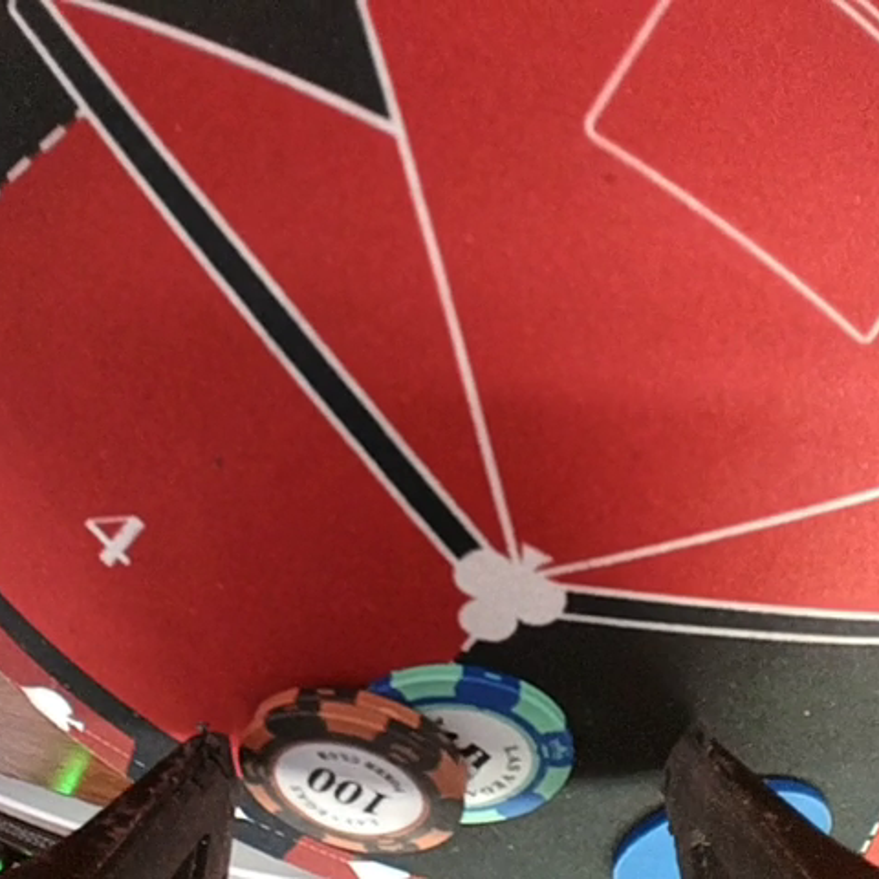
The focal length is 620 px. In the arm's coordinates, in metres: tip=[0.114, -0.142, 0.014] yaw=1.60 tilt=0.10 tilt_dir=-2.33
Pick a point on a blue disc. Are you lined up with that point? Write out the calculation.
Blue disc: pixel (649, 846)
Going straight down, the gripper lands at: (449, 772)
Offset right in the picture ~ 0.040 m
Offset up in the picture ~ -0.027 m
Picture right, in the arm's axes = (cos(yaw), sin(yaw)) = (cos(1.60), sin(1.60)) = (-0.029, 1.000)
Picture up, in the arm's axes = (-sin(yaw), cos(yaw)) = (-1.000, -0.029)
Move = offset right * picture right + offset up * picture up = 0.040 * (-0.029, 1.000) + (-0.027) * (-1.000, -0.029) = (0.026, 0.041) m
New position = tip + move = (0.114, -0.142) + (0.026, 0.041) = (0.140, -0.101) m
Distance to move = sqrt(0.026**2 + 0.041**2) = 0.049 m
Lined up (within 0.02 m)? 0.049 >= 0.02, so no
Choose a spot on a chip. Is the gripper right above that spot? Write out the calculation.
Chip: pixel (510, 731)
Going straight down, the gripper lands at: (449, 772)
Offset right in the picture ~ 0.009 m
Offset up in the picture ~ 0.008 m
Picture right, in the arm's axes = (cos(yaw), sin(yaw)) = (cos(1.60), sin(1.60)) = (-0.029, 1.000)
Picture up, in the arm's axes = (-sin(yaw), cos(yaw)) = (-1.000, -0.029)
Move = offset right * picture right + offset up * picture up = 0.009 * (-0.029, 1.000) + 0.008 * (-1.000, -0.029) = (-0.008, 0.009) m
New position = tip + move = (0.114, -0.142) + (-0.008, 0.009) = (0.106, -0.133) m
Distance to move = sqrt((-0.008)**2 + 0.009**2) = 0.012 m
Lined up (within 0.02 m)? 0.012 < 0.02, so yes
